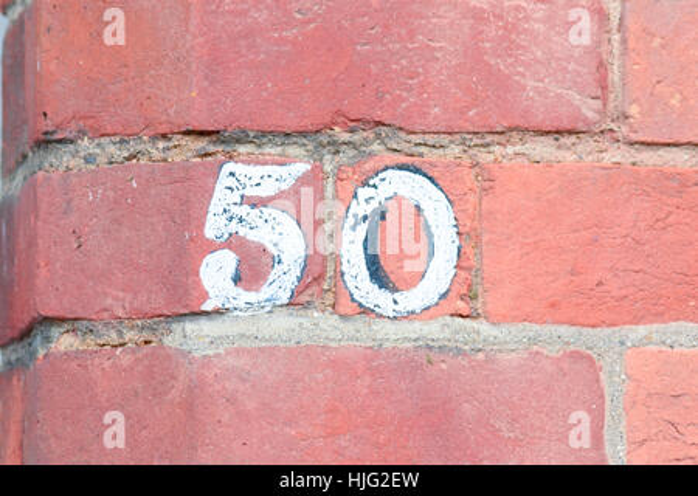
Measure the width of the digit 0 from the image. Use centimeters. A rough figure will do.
5
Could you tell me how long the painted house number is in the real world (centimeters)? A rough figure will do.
10
